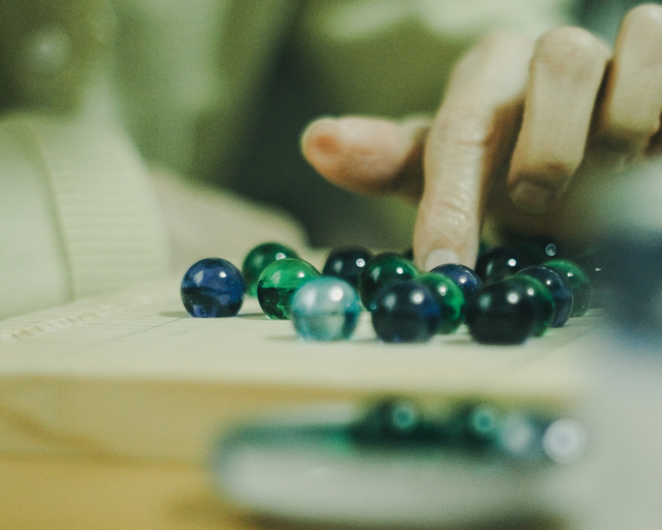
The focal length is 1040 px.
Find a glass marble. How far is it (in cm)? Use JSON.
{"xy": [325, 309], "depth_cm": 23.8}
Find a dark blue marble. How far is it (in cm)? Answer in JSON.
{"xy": [500, 314], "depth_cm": 23.2}
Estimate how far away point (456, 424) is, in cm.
18.1
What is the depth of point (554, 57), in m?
0.32
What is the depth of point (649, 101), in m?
0.33
